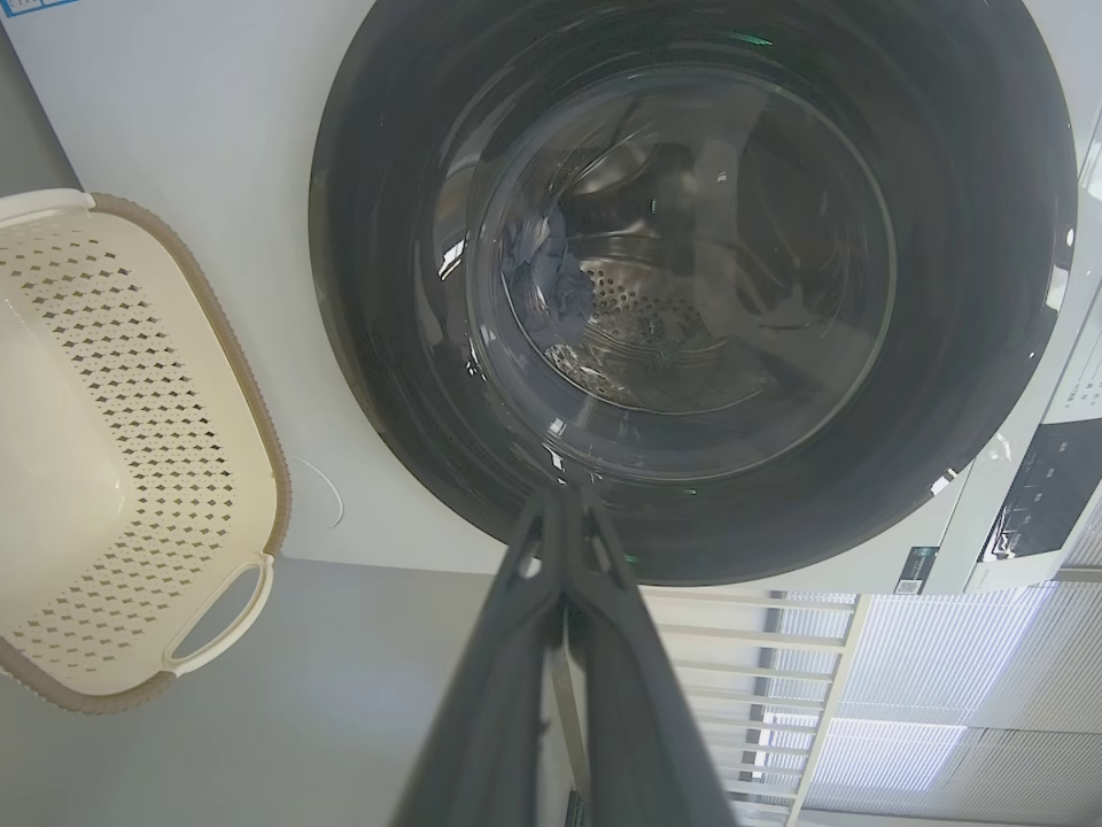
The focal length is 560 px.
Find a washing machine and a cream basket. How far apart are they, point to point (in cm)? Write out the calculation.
Washing machine: at (699, 256), depth ≈ 40.8 cm
Cream basket: at (67, 474), depth ≈ 41.5 cm
Gap in the image plane ≈ 50.4 cm
Depth gap = 41.5 - 40.8 = 0.7 cm
Straight-line distance = √(gap in the image plane² + depth gap²) = √(50.4² + 0.7²) = 50.4 cm
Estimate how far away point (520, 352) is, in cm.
45.4
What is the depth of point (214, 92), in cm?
34.6
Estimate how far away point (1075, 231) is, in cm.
28.8
